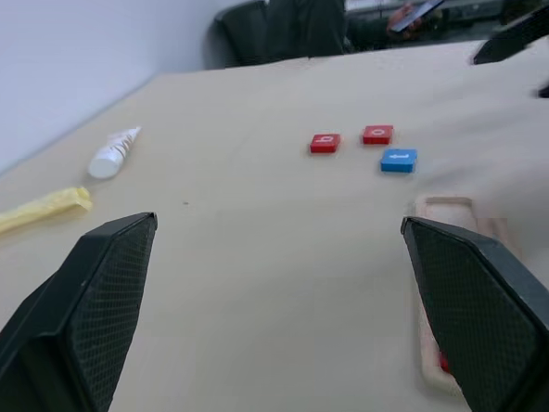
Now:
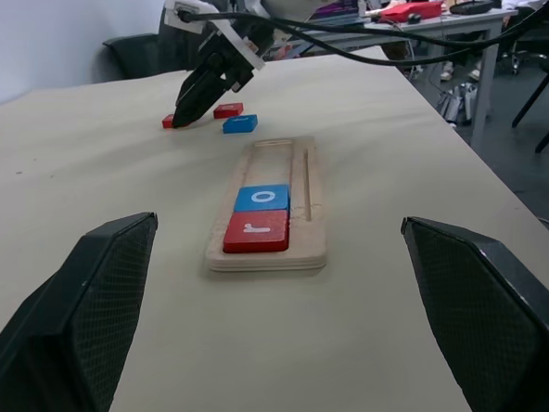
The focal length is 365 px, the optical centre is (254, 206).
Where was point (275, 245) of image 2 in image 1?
hidden
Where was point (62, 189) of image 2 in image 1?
[234, 234]
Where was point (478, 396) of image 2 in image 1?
on the gripper
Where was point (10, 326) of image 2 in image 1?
on the gripper
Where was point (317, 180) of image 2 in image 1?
hidden
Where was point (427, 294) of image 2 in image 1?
on the gripper
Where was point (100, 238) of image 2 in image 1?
on the gripper
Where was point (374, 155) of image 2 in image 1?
out of view
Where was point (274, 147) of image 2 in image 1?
[447, 203]
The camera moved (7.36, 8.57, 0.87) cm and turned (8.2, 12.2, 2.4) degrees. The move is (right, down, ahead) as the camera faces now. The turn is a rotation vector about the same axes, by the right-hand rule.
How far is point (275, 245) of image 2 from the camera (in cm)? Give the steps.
In image 1: hidden, so can't triangulate
Depth by eye ~ 17.9 cm
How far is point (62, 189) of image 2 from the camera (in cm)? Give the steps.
In image 1: (234, 234)
Lens distortion: small
With the camera's turn undone = (234, 234) rotated by (-8.2, -12.2, -2.4) degrees = (155, 292)
Disparity in y = 292 - 189 = 103 px
Pixels from centre = 292 - 206 = 86 px
Depth = (focal length * move down - pixels from centre * move ahead) / disparity = (365 * 8.57 - 86 * 0.87) / 103 = (3128.05 - 74.82) / 103 = 3053.23 / 103 = 29.6 cm
